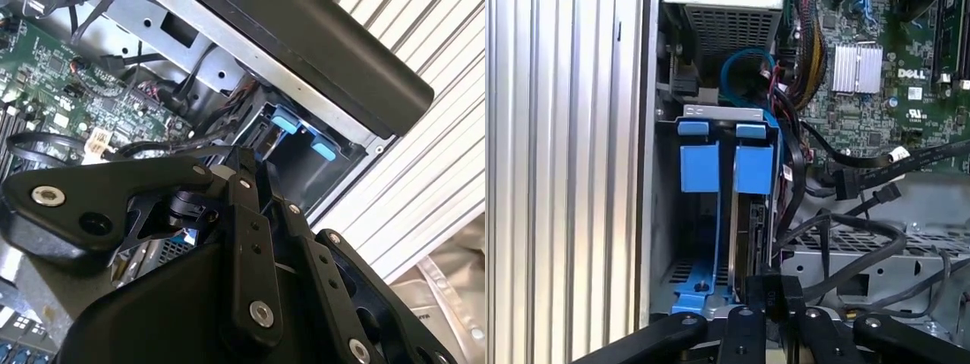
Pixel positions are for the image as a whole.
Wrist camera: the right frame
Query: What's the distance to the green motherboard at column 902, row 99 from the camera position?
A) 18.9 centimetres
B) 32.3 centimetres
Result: B) 32.3 centimetres
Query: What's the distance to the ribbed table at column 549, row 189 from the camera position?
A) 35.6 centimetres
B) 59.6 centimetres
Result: A) 35.6 centimetres
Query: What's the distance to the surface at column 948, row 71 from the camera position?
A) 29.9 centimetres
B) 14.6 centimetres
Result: A) 29.9 centimetres
